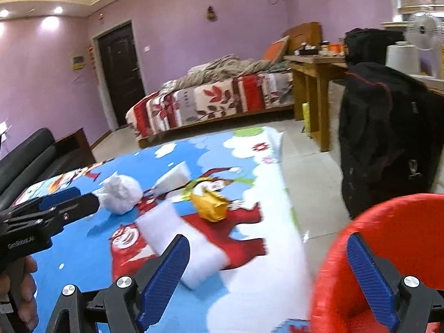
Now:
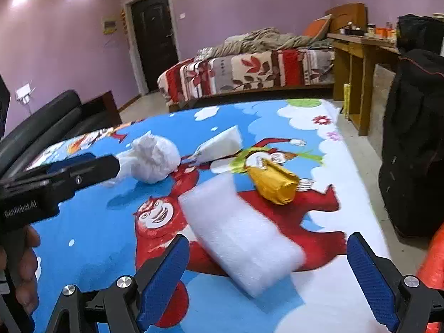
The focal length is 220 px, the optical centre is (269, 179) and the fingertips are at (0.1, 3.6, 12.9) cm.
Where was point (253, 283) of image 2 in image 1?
[191, 279]
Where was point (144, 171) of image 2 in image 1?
[114, 204]
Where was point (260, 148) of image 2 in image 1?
[205, 178]
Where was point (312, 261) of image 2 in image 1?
[235, 262]
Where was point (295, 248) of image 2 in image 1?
[222, 253]
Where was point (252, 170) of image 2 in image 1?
[193, 197]
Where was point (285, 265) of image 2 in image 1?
[213, 266]
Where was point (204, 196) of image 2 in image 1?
[152, 221]
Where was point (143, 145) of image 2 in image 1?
[112, 183]
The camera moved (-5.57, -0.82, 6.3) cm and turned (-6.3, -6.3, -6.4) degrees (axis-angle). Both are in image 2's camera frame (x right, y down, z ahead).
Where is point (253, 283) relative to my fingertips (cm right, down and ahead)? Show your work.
Match in image 1: (191, 279)
Lens distortion: too large to triangulate
Depth by eye ≈ 14.4 cm
Right of the camera ≈ -1.1 cm
Down from the camera ≈ 7.4 cm
Offset = (right, down, depth) − fingertips = (-1.1, 7.4, 14.4) − (0.1, 3.6, 12.9) = (-1.2, 3.8, 1.5) cm
If I closed now, would that point be between the fingertips? no
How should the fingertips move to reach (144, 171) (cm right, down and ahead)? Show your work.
Match in image 1: (114, 204)
Lens distortion: too large to triangulate
Depth by eye ≈ 26.5 cm
Right of the camera ≈ -17.1 cm
Down from the camera ≈ -1.2 cm
Offset = (right, down, depth) − fingertips = (-17.1, -1.2, 26.5) − (0.1, 3.6, 12.9) = (-17.2, -4.8, 13.6) cm
If I closed now, would that point be between the fingertips? no
